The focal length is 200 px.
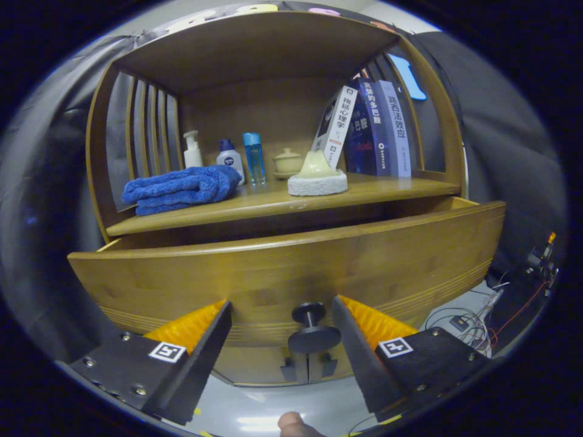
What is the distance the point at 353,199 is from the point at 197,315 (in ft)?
0.66

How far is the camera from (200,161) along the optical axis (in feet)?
1.46

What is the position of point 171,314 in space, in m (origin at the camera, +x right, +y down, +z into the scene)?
(-0.109, 0.101, 0.138)

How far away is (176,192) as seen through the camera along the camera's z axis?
24.3 centimetres

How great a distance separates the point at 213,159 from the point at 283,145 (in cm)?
19.9

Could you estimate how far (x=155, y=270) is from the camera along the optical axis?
0.419ft

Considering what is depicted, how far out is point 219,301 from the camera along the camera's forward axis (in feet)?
0.43

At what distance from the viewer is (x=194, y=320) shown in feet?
0.33

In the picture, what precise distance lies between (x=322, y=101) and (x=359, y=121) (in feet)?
0.62

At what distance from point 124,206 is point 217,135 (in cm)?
35.5

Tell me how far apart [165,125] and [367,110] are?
473mm

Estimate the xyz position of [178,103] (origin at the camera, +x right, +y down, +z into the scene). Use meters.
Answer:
(-0.331, -0.407, 0.430)

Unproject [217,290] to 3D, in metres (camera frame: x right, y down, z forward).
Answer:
(-0.055, 0.062, 0.134)

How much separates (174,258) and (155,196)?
17.2 cm

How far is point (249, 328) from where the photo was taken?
0.14 metres

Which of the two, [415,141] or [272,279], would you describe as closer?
[272,279]

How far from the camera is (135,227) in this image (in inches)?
7.91

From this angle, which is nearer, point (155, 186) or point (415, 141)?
point (155, 186)

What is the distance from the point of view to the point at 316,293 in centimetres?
14.1

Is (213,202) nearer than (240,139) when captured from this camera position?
Yes

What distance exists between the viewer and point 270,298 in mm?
139

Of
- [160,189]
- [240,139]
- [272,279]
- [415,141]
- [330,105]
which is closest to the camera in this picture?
[272,279]

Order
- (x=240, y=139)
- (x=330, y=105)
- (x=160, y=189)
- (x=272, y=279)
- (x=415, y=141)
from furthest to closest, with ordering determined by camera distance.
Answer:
1. (x=240, y=139)
2. (x=330, y=105)
3. (x=415, y=141)
4. (x=160, y=189)
5. (x=272, y=279)
